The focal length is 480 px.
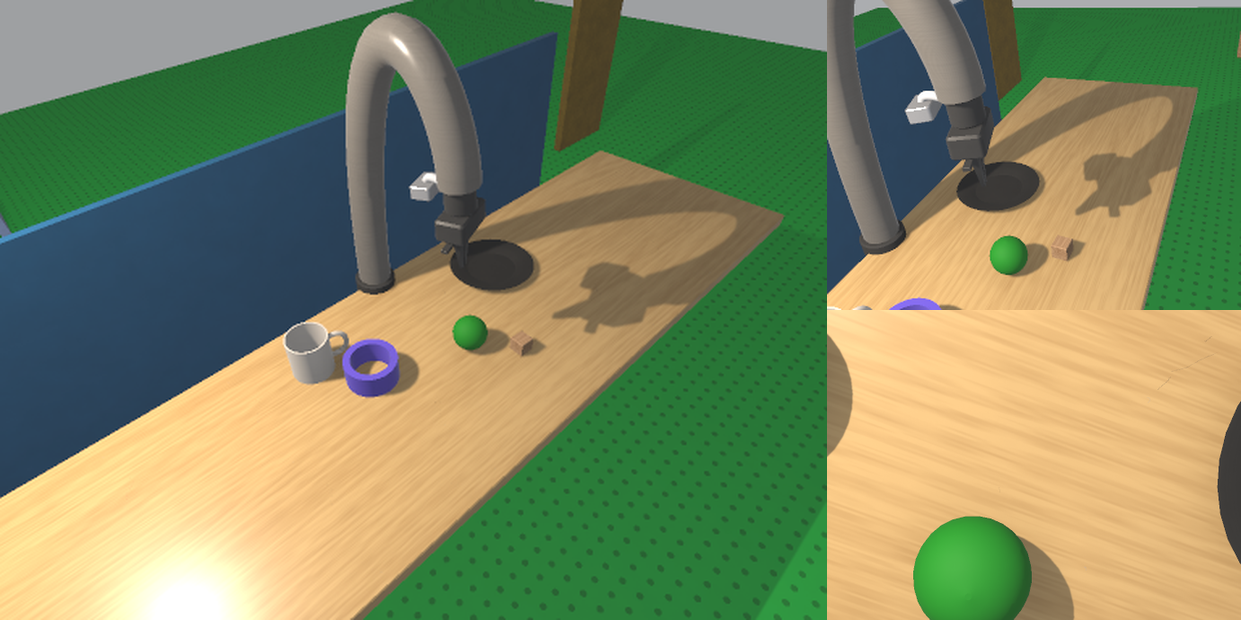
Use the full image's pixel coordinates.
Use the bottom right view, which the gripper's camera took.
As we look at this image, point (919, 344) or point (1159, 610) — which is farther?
point (1159, 610)

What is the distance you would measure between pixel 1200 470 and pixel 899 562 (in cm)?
20.3

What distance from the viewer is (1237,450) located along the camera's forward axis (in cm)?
30.0

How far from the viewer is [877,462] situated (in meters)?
0.30

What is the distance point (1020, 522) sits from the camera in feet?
1.02

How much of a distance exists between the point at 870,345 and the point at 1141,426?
177 millimetres

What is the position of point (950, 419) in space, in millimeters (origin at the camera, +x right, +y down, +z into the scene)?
(-53, -29, 303)

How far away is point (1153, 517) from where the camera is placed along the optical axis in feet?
1.04

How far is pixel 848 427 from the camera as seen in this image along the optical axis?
0.984 ft

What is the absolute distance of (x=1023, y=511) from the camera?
31.1cm

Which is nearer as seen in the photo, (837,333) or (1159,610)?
(837,333)

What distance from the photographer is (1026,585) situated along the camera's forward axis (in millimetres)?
266

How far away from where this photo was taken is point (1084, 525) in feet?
1.03

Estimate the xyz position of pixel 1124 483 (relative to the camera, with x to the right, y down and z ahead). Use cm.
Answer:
(5.8, 1.2, 31.3)

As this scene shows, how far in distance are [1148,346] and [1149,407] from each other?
0.04 m
